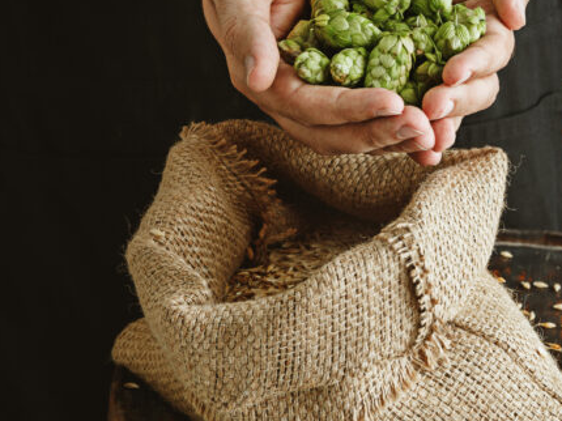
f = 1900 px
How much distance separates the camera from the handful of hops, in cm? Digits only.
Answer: 104.9
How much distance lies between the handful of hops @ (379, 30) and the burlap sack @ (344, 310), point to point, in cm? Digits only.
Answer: 17.6
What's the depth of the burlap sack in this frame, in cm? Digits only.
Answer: 94.7
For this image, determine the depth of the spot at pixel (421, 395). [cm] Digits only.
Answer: 95.5
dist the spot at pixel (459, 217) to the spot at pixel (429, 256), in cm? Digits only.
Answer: 3.9
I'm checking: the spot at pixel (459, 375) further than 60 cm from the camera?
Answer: Yes
